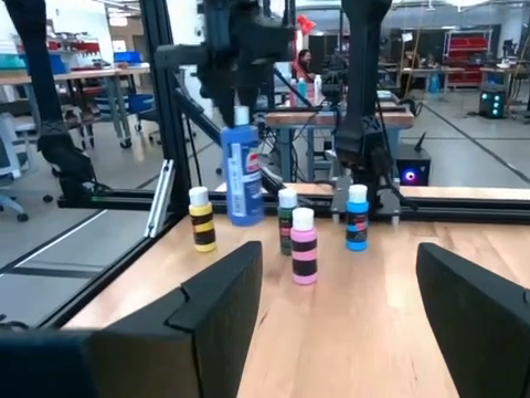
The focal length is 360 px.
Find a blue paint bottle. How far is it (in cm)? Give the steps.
Position in the image: (239, 137)
Endpoints: (237, 106), (245, 225)
Size in the image = √((245 − 237)² + (225 − 106)²) = 119 px
True size ≈ 16.0 cm
Depth = focal length × true size / size in the image = 360 × 16.0 / 119 = 48.4 cm
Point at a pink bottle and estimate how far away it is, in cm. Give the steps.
Position in the image: (303, 233)
Endpoints: (302, 208), (305, 284)
Size in the image = √((305 − 302)² + (284 − 208)²) = 76 px
True size ≈ 10.3 cm
Depth = focal length × true size / size in the image = 360 × 10.3 / 76 = 48.8 cm
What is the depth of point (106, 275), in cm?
50.7
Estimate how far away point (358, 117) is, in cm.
60.9
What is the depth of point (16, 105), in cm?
357.4
